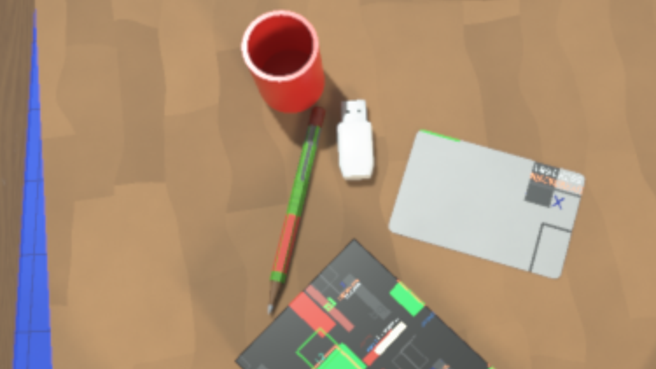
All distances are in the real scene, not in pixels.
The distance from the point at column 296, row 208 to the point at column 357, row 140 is 0.04 metres.
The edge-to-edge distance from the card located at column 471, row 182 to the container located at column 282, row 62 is 0.05 metres.
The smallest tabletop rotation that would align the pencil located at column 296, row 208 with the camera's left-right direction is 77 degrees.
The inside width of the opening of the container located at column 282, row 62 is 0.03 metres.
